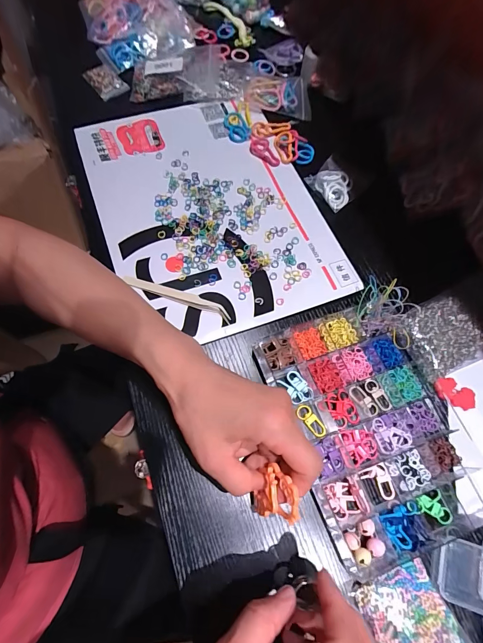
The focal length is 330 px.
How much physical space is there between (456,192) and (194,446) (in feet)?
1.277

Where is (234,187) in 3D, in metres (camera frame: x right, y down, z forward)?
(-0.011, -0.158, 0.406)

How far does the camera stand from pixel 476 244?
38.7 centimetres

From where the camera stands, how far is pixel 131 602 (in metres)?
0.393

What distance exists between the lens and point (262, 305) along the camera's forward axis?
1.138 ft

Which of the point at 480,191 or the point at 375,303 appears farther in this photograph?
the point at 480,191

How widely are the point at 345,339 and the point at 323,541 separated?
0.182 m

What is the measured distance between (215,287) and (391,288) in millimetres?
170

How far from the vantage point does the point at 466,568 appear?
25.9cm

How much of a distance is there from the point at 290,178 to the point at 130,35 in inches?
12.52

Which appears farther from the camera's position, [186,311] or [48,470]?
[48,470]

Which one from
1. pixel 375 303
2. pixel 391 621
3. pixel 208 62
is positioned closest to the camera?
pixel 391 621

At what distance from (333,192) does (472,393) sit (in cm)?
25.6

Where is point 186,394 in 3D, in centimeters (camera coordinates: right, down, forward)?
(-4.2, 5.5, 23.9)

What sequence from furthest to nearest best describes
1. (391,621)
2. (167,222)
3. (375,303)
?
(167,222)
(375,303)
(391,621)

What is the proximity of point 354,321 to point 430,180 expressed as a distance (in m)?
0.196

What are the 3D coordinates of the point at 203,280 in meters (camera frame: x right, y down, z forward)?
(-0.043, -0.043, 0.356)

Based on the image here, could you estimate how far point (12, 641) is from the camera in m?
0.323

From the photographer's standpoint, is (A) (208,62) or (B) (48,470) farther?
(A) (208,62)

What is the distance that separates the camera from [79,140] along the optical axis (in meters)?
0.413

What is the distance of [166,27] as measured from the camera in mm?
488

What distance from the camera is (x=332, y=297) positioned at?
1.161 feet

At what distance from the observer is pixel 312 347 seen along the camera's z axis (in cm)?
32.8
